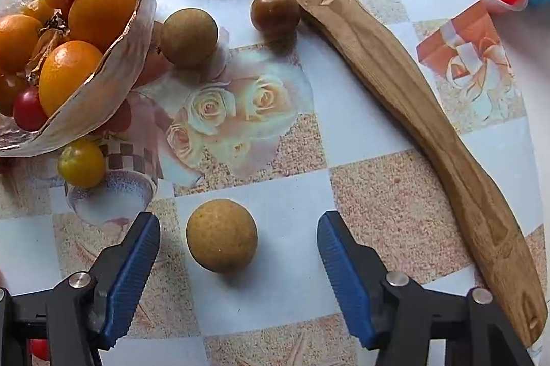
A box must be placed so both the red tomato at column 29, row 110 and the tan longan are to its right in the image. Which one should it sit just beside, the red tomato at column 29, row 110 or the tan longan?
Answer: the red tomato
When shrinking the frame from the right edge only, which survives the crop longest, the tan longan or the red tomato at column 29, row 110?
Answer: the red tomato
